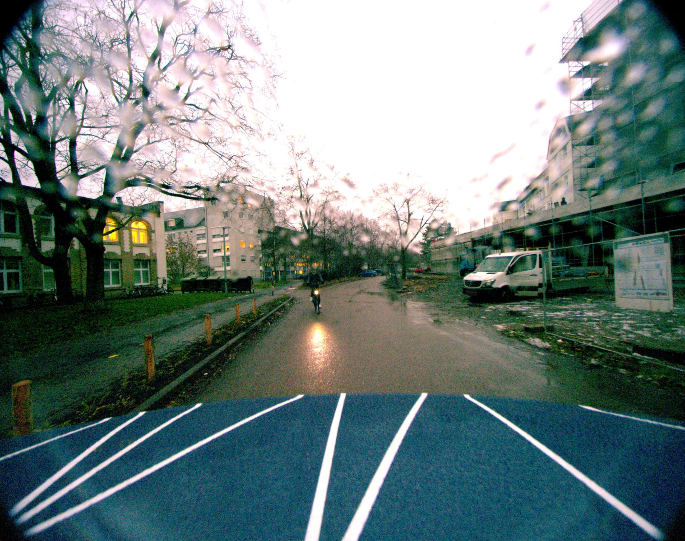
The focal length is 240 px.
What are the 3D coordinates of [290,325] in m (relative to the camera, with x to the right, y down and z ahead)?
(-1.74, 1.69, 7.76)

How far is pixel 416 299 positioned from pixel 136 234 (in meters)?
24.3

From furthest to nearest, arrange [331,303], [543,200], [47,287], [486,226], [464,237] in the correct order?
[543,200] → [464,237] → [486,226] → [47,287] → [331,303]

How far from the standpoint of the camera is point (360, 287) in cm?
2277

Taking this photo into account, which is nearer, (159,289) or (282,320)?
(282,320)

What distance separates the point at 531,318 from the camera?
25.6 feet

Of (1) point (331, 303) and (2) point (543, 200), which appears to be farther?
(2) point (543, 200)

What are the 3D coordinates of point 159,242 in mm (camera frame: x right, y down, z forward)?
(-17196, -2860, 22438)

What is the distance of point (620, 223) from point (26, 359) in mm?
29426

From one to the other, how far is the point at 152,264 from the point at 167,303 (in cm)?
1136

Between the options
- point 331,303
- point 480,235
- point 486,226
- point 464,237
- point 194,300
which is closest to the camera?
point 331,303

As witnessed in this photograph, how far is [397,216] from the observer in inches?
931

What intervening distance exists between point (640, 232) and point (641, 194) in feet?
22.5

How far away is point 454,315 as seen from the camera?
28.5 ft

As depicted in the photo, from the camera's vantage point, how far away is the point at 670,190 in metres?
13.1

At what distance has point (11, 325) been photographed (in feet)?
26.9

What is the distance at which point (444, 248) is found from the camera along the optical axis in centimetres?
3824

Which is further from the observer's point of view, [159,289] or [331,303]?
[159,289]

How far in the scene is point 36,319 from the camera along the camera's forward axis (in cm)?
960

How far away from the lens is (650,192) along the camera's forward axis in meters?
13.9

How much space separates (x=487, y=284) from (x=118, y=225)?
2243 centimetres

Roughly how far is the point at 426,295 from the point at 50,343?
14805mm

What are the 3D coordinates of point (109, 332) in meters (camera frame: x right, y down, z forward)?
(-6.66, 1.70, 6.85)
